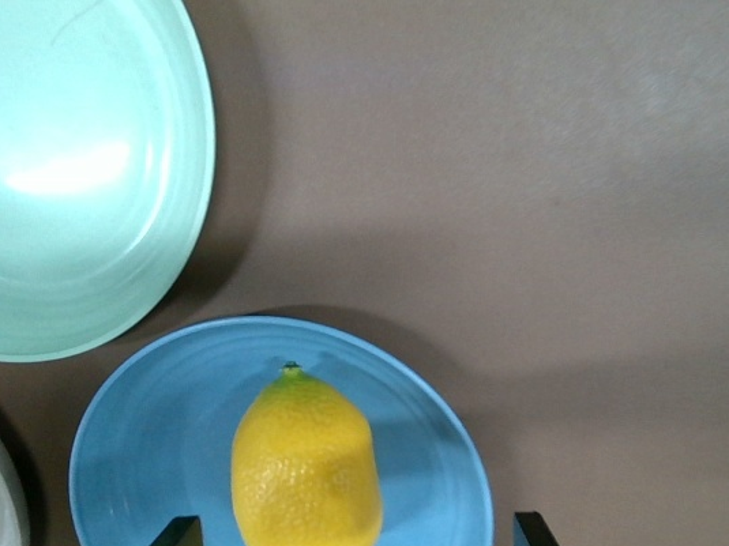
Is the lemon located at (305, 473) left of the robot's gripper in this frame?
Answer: yes
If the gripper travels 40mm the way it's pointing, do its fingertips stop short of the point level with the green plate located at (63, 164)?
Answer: yes
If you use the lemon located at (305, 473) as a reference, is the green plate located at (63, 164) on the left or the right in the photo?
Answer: left
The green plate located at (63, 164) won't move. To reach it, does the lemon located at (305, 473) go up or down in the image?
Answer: up
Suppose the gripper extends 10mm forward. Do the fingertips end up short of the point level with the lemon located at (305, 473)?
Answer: yes
